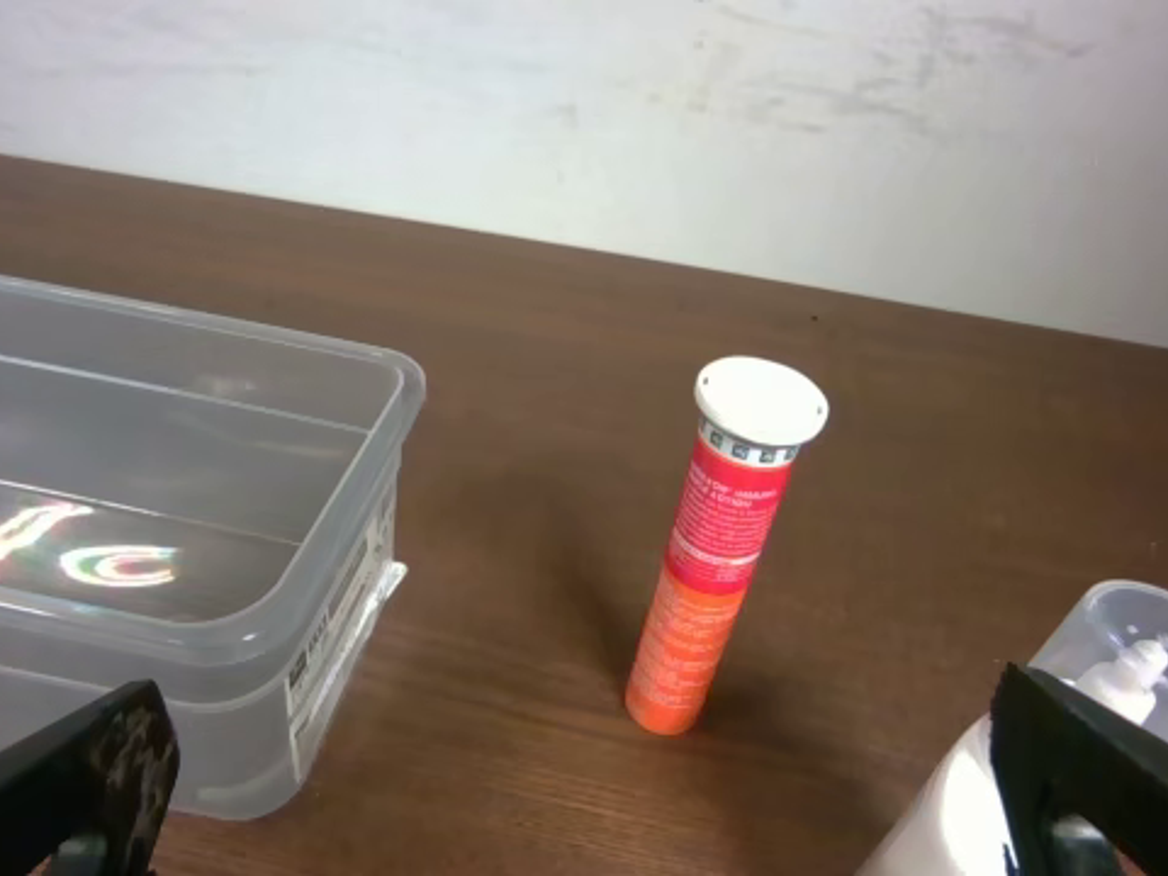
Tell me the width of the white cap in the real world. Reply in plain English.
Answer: 1.3 inches or so.
